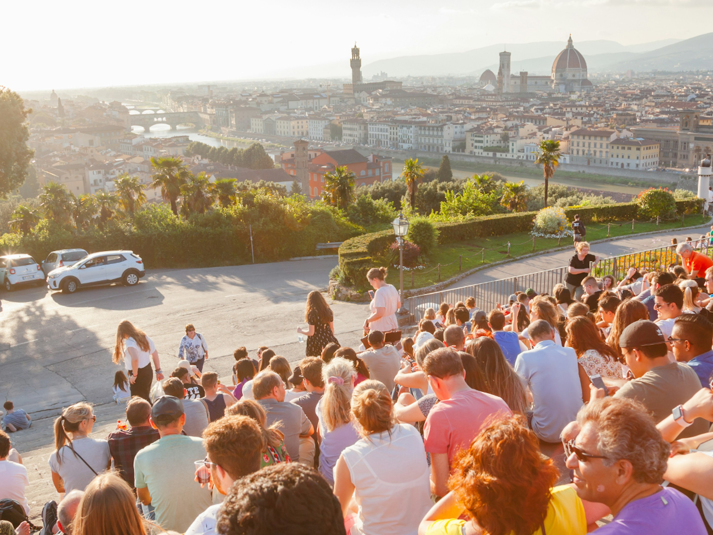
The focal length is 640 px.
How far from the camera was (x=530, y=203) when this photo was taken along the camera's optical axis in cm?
4651

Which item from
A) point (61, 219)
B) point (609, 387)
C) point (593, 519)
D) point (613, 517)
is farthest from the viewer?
point (61, 219)

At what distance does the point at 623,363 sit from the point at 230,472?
381cm

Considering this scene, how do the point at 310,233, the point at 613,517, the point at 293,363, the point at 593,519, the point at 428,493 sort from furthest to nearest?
the point at 310,233
the point at 293,363
the point at 428,493
the point at 593,519
the point at 613,517

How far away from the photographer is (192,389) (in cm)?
704

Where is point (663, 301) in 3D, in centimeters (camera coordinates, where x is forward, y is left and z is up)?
(581, -285, -32)

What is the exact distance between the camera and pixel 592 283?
8327mm

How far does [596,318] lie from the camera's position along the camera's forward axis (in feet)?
23.3

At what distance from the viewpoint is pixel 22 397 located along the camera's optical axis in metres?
12.7

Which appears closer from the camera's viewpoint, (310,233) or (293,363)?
(293,363)

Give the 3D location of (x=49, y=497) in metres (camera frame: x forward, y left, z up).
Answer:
(7.21, 3.41, -2.55)

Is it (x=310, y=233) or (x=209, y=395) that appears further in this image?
(x=310, y=233)

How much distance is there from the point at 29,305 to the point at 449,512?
1969cm

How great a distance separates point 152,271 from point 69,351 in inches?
378

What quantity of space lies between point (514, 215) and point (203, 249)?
1311cm

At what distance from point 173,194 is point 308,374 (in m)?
28.6

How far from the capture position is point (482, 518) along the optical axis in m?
2.40

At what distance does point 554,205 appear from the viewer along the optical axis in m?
39.8

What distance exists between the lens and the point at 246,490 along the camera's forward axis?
211cm

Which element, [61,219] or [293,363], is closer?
[293,363]

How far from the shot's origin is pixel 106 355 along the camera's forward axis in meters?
14.9

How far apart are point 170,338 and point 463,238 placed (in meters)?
13.9

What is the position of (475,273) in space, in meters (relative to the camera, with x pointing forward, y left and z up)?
(20.82, -3.93, -0.20)
